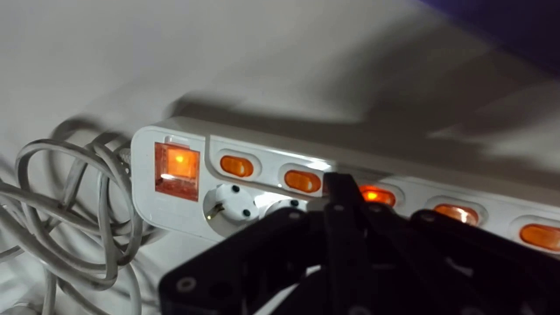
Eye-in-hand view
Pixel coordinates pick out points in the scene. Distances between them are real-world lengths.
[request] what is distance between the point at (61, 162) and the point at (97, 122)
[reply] approx. 62 mm
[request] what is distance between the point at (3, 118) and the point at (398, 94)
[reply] approx. 338 mm
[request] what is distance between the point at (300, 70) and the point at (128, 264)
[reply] approx. 231 mm
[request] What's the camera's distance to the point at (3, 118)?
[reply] approx. 292 mm
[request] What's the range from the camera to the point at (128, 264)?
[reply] approx. 292 mm
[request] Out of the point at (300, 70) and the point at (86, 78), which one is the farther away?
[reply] the point at (86, 78)
